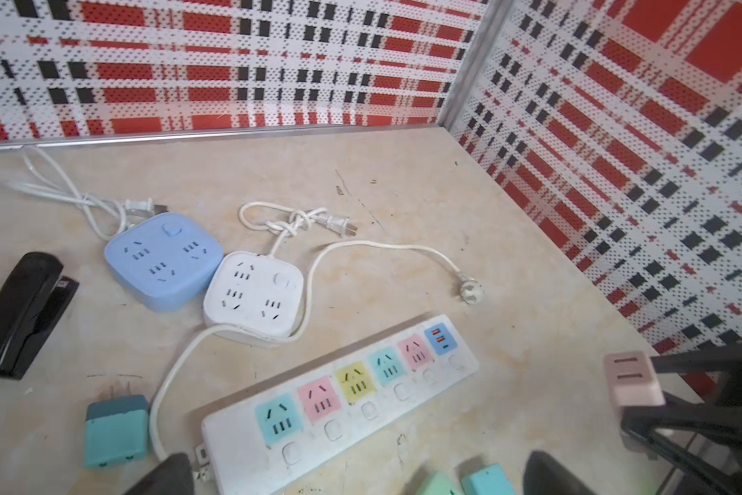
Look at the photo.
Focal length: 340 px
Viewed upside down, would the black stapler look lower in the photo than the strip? yes
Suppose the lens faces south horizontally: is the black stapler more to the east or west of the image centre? east
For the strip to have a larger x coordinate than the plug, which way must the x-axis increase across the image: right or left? left
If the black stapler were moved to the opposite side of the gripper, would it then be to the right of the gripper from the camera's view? yes
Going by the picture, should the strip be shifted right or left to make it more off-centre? left
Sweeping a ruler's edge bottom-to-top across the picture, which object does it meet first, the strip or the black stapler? the strip
